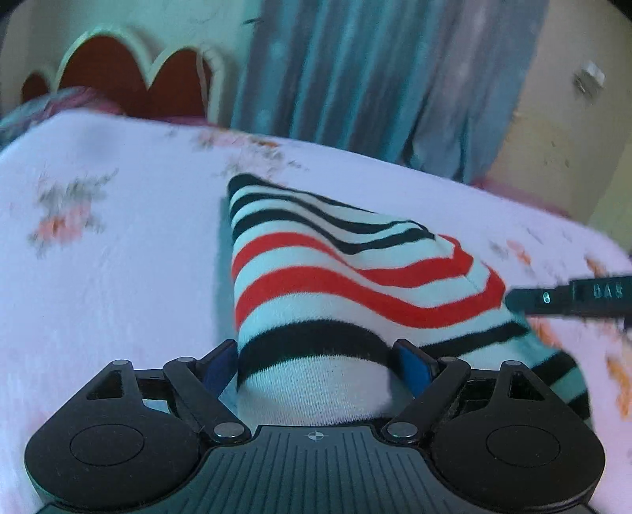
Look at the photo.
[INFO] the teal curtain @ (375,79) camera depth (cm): 124.8
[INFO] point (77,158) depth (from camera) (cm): 28.0
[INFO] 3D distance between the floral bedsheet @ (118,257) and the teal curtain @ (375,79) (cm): 150.6
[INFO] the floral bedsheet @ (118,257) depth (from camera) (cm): 20.4
